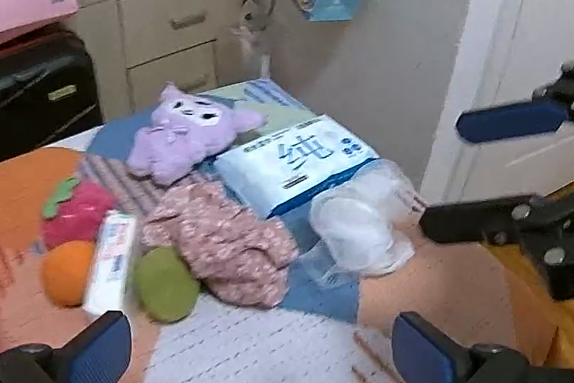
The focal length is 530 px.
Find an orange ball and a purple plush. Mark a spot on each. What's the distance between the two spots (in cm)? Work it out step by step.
Orange ball: at (69, 270), depth ≈ 31.8 cm
Purple plush: at (180, 131), depth ≈ 42.8 cm
Difference across the image ≈ 11.4 cm
Depth difference = 42.8 − 31.8 = 11.0 cm
Total distance = √(difference across the image² + depth difference²) = √(11.4² + 11.0²) = 15.8 cm
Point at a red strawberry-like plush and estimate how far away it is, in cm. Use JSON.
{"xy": [80, 213], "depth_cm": 35.4}
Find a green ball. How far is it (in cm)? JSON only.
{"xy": [167, 284], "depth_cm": 31.6}
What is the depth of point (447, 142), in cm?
96.0
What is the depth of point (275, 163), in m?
0.42
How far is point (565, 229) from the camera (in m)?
0.16
